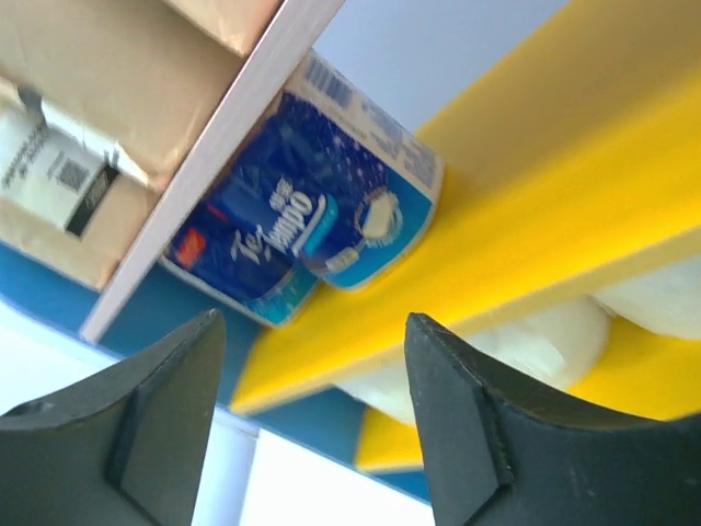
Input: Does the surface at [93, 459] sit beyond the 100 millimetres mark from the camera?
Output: no
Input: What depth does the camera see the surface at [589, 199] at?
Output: 187 millimetres
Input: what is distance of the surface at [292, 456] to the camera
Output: 769 millimetres
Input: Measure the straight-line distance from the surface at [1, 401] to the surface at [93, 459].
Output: 893 millimetres
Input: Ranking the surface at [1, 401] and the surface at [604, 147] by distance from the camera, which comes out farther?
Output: the surface at [1, 401]
